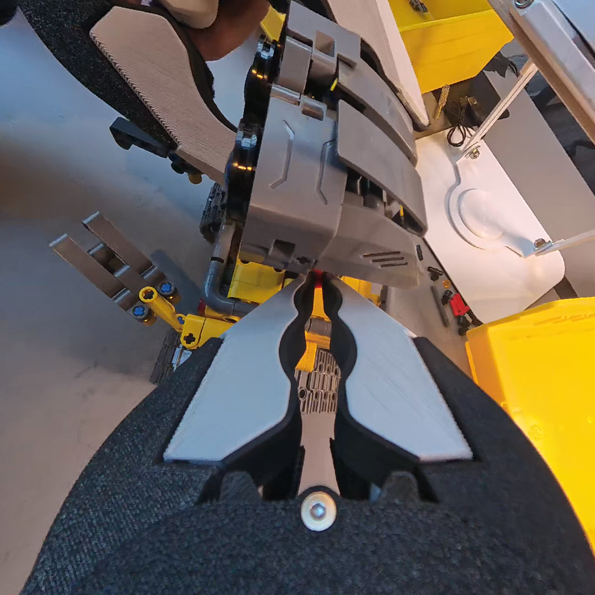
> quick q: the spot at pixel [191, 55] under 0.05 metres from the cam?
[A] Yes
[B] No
[B]
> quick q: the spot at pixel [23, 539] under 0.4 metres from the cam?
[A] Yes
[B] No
[A]
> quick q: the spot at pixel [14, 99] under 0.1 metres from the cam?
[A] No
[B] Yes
[A]
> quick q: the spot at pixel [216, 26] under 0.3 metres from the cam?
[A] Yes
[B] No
[A]
